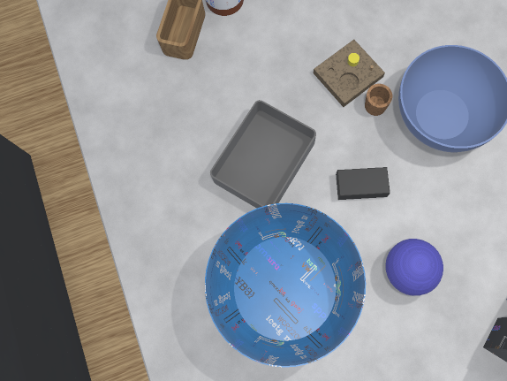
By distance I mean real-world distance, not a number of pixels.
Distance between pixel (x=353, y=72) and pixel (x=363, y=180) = 146 mm
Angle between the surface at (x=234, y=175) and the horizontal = 0 deg
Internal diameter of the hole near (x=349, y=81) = 26 mm
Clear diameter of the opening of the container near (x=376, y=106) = 25 mm
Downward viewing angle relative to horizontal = 76 deg
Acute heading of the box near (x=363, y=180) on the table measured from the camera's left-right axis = 3 deg
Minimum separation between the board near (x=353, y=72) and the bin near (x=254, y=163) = 58 mm
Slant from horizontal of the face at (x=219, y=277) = 71 deg
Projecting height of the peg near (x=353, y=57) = 10 mm
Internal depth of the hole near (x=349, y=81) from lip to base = 6 mm
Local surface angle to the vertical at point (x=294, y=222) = 21 deg
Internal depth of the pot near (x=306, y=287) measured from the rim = 78 mm
